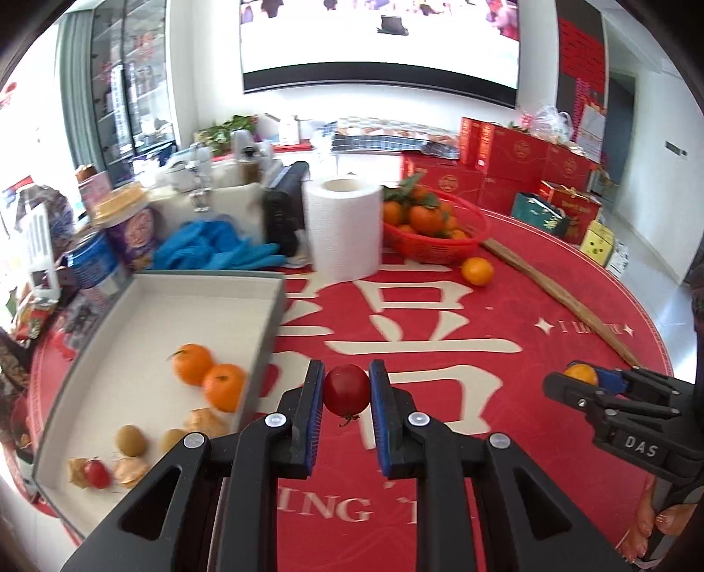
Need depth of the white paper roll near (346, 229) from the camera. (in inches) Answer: Roughly 10.1in.
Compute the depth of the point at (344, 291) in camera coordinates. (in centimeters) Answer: Roughly 28.7cm.
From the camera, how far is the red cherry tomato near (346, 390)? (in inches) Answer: Roughly 4.2in.
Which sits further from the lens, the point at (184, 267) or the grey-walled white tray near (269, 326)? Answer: The point at (184, 267).
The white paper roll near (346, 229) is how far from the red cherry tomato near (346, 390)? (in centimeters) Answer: Roughly 18.4cm.
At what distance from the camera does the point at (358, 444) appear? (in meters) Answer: Roughly 0.170m.
